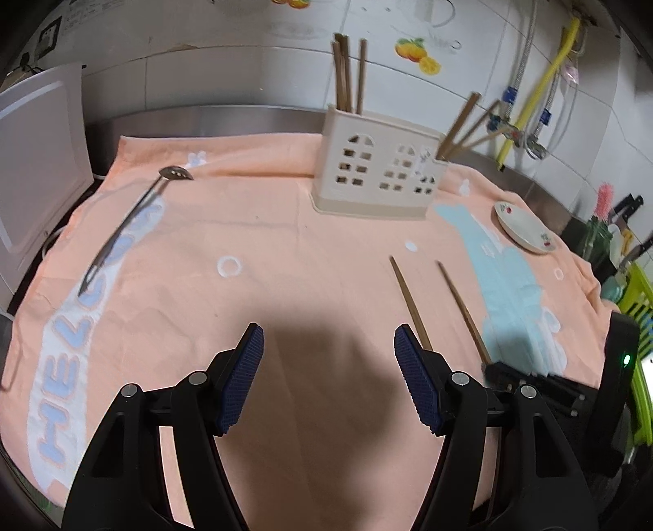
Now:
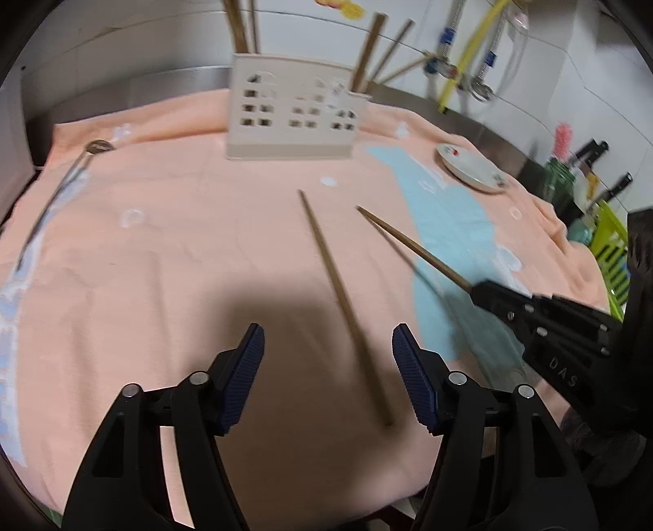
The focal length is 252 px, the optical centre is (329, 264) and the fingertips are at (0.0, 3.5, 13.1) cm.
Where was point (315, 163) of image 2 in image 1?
[396, 224]
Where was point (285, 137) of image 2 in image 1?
[373, 197]
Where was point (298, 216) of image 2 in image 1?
[393, 285]
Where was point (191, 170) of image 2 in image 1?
[285, 221]
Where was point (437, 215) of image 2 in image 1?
[497, 282]
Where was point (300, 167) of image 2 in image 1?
[384, 228]
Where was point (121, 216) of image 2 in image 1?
[217, 262]
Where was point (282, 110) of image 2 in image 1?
[375, 172]
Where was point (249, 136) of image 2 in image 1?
[341, 192]
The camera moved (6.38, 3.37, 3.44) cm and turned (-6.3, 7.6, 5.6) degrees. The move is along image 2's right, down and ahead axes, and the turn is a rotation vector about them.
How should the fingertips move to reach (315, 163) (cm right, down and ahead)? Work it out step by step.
Match in image 1: (396, 224)
Lens distortion: too large to triangulate
Estimated depth ≈ 33.3 cm
Right of the camera ≈ -1.9 cm
Down from the camera ≈ -14.1 cm
From the fingertips = (right, down, depth) - fingertips = (-1.9, -14.1, 33.3) - (0.0, 3.5, 13.1) = (-1.9, -17.6, 20.2) cm
Between the fingers? no
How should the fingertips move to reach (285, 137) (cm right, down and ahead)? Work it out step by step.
Match in image 1: (373, 197)
Lens distortion: too large to triangulate
Estimated depth ≈ 29.8 cm
Right of the camera ≈ -5.7 cm
Down from the camera ≈ -16.7 cm
From the fingertips = (right, down, depth) - fingertips = (-5.7, -16.7, 29.8) - (0.0, 3.5, 13.1) = (-5.7, -20.2, 16.7) cm
Between the fingers? no
